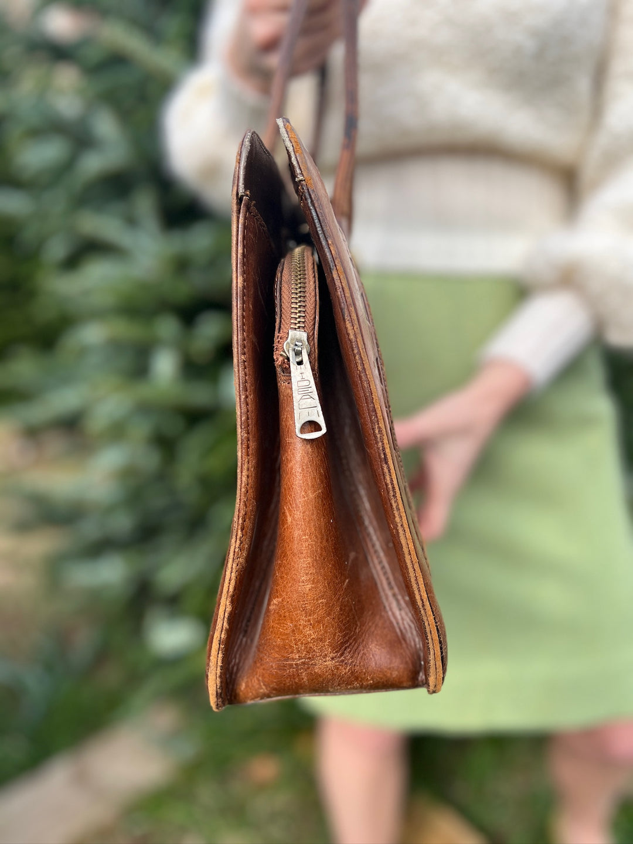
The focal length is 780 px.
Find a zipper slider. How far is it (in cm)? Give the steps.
Pixel: (303, 385)
Edge pixels: (295, 331), (312, 439)
Size in the image = √((312 - 295)² + (439 - 331)²) = 109 px
Physical size ≈ 4.4 cm
Distance = focal length × physical size / size in the image = 780 × 4.4 / 109 = 31.5 cm
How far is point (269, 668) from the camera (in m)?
0.349
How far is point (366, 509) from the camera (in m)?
0.367
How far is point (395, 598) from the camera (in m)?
0.359
